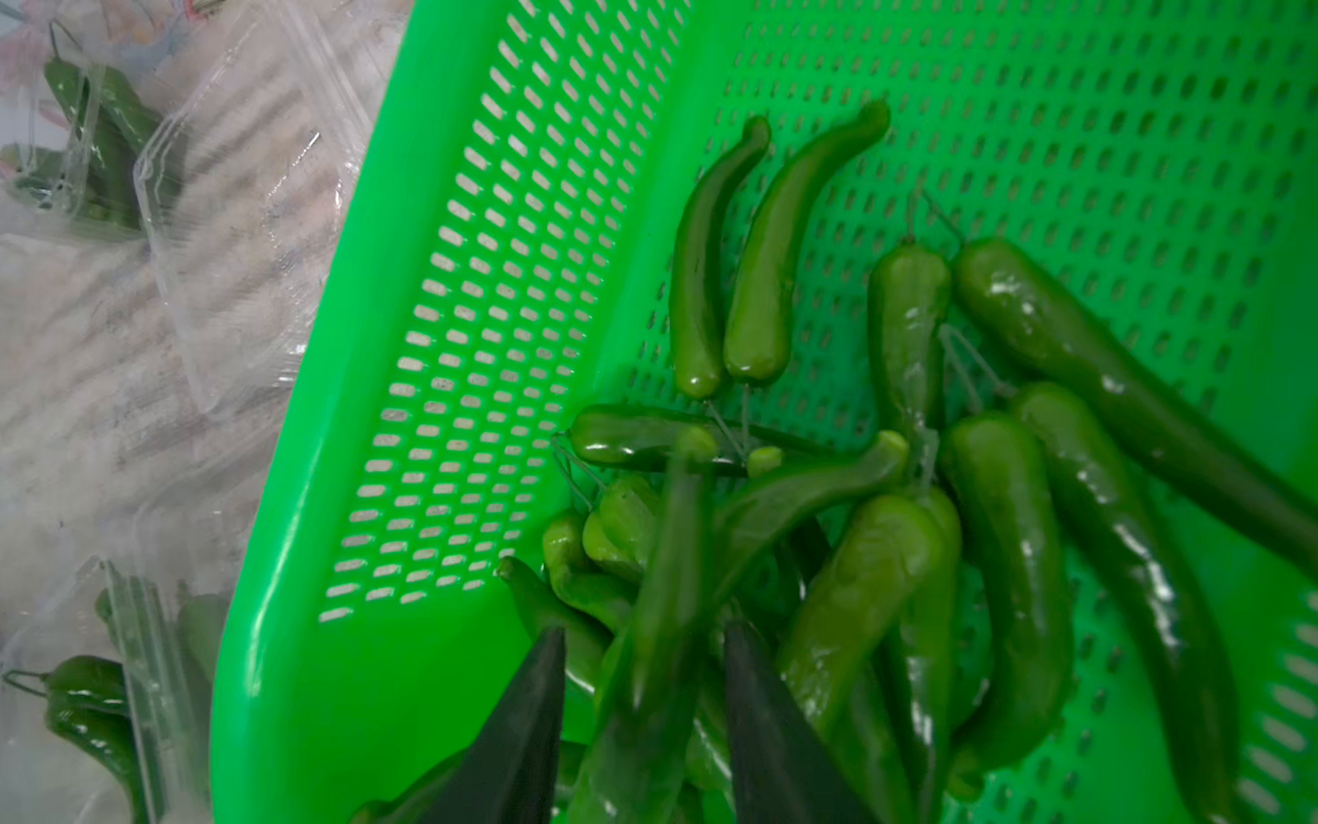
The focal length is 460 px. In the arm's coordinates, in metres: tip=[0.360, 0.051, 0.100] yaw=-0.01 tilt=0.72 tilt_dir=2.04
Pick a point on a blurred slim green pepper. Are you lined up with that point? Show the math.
Blurred slim green pepper: pixel (671, 542)
Spot straight below the gripper: (645, 657)
Offset right in the image ≈ 0.004 m
Offset up in the image ≈ 0.021 m
Image right, in the arm's axes = (cos(yaw), sin(yaw)) = (cos(-0.01), sin(-0.01)) = (1.000, -0.010)
Image up, in the arm's axes = (-sin(yaw), cos(yaw)) = (0.010, 1.000)
Move = offset right × image right + offset up × image up = 0.004 × (1.000, -0.010) + 0.021 × (0.010, 1.000) = (0.004, 0.021) m
New position = tip + move = (0.360, 0.051) + (0.004, 0.021) = (0.364, 0.072) m
Length of the move = √(0.004² + 0.021²) = 0.021 m
Lined up (within 0.02 m)? 0.021 ≥ 0.02, so no
